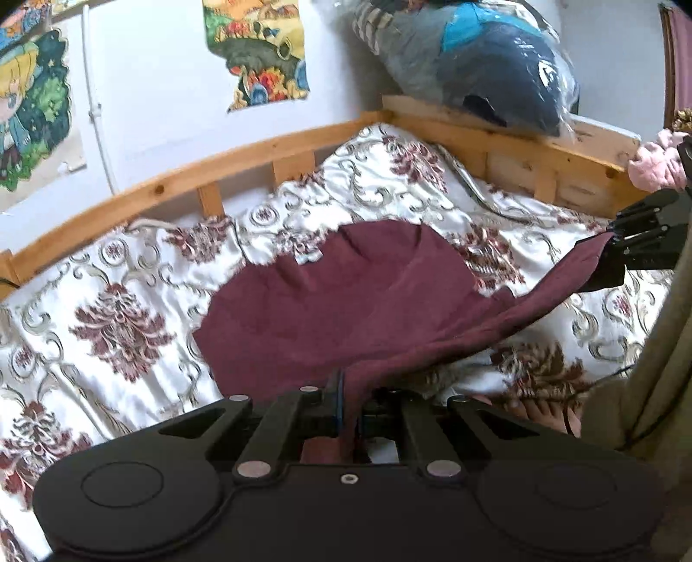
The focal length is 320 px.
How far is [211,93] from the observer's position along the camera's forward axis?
1.871 feet

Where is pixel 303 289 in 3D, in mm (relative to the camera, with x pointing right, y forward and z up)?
(-73, 502, 13)

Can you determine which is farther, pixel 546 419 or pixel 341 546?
pixel 546 419

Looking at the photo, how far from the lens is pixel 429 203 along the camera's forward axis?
61.8cm

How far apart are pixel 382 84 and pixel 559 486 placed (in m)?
1.047

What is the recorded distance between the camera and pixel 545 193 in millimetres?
584

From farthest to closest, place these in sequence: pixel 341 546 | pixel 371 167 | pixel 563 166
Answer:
1. pixel 371 167
2. pixel 563 166
3. pixel 341 546

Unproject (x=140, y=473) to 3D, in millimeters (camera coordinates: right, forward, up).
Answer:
(-44, 50, -37)

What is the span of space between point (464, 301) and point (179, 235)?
0.544 metres

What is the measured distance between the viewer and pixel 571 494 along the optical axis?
1.68 inches

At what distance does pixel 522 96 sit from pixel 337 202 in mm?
429

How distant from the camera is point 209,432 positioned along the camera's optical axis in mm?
73

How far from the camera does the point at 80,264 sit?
0.406 meters

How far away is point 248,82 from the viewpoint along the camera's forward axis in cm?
60.8

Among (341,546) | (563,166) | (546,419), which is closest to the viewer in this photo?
(341,546)

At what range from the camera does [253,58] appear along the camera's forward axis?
0.581 meters

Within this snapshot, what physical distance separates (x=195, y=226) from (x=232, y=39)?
453 millimetres

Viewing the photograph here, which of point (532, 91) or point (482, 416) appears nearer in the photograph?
point (482, 416)

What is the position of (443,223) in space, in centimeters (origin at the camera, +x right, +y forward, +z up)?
(17.6, 58.3, 14.1)

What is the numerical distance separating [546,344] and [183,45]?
0.869m

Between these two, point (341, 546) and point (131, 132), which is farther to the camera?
point (131, 132)

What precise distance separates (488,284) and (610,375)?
9.46 inches

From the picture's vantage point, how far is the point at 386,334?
416mm
